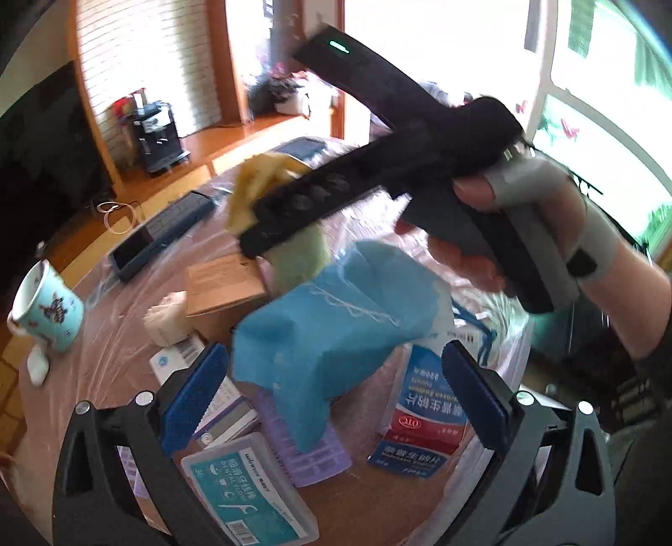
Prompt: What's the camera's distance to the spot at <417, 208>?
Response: 4.4in

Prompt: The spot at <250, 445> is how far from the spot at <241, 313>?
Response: 3.3in

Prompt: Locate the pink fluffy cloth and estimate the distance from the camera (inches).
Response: no pink fluffy cloth in view

